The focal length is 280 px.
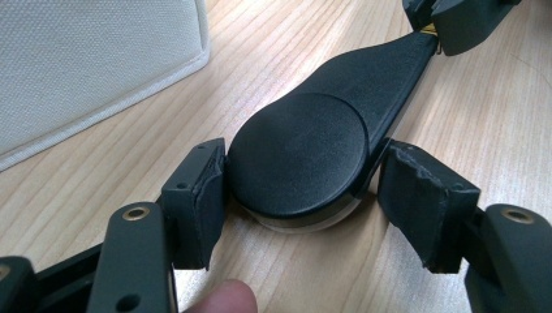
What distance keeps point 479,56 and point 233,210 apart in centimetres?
14.2

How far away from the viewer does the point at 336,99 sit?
0.286 feet

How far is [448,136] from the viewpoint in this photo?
0.119 metres

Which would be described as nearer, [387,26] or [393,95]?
[393,95]

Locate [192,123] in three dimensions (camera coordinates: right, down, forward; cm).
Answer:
(-3.6, -1.5, 12.3)

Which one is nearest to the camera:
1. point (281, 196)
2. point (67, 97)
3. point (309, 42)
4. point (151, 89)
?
point (281, 196)

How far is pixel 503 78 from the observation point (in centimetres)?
13.4

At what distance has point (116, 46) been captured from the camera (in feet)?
0.325

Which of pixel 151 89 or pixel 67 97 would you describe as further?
pixel 151 89

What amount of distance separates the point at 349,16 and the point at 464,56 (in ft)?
0.205

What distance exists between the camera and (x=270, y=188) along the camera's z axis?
7.8cm

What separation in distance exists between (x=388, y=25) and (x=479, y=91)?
0.190ft

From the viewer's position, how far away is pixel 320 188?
74 millimetres

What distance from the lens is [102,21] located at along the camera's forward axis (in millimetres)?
89

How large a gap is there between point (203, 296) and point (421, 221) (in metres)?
0.068

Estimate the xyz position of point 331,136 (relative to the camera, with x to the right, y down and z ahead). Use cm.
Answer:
(1.6, -0.6, 8.1)

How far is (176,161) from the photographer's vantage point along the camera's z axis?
0.114 meters
